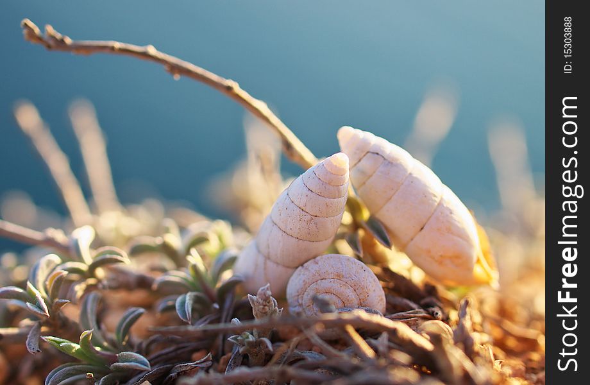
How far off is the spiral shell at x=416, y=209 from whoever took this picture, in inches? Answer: 2.8
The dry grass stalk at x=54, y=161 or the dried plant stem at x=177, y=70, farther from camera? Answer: dry grass stalk
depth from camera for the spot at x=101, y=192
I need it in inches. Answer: 4.9
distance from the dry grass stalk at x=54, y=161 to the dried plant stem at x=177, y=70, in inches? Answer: 1.7
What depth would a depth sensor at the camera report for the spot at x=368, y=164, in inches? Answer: 2.8
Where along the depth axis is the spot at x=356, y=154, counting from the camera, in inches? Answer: 2.8
